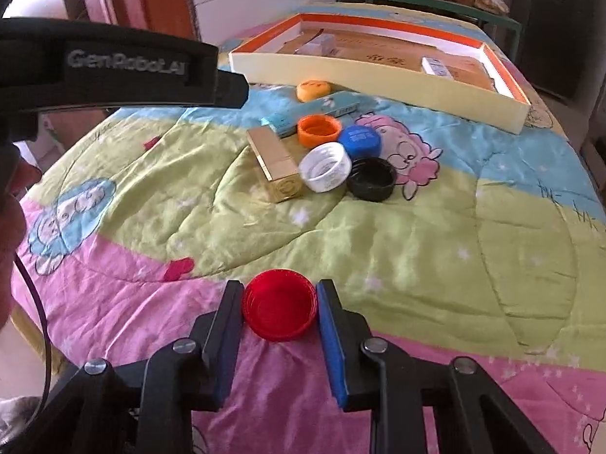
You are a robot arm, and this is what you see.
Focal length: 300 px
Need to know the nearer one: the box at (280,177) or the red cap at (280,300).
the red cap
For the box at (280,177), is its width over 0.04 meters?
no
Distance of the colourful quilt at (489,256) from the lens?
13.3 centimeters
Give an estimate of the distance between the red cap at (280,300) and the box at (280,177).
6.9 centimeters
